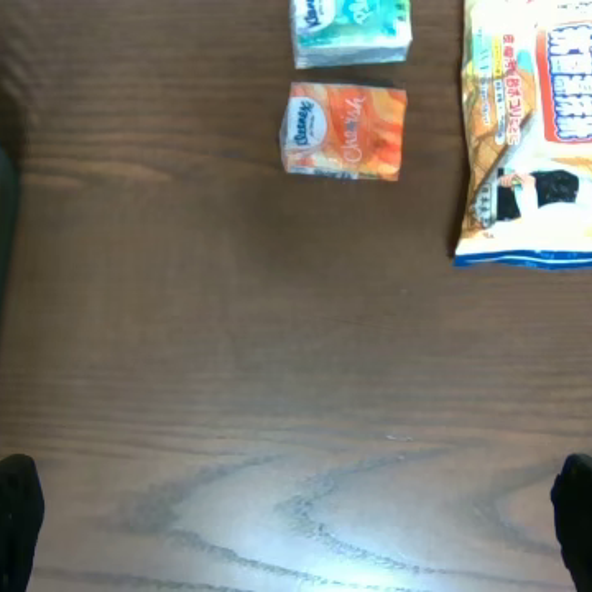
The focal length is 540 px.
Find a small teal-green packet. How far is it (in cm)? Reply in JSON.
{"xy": [347, 32], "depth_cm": 33.3}
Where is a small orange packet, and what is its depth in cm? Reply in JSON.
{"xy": [344, 120], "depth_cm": 32.8}
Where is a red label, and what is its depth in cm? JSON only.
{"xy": [578, 97], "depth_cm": 31.5}
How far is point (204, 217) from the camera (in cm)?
35.3
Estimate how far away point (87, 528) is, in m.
0.33
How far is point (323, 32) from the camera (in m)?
0.33
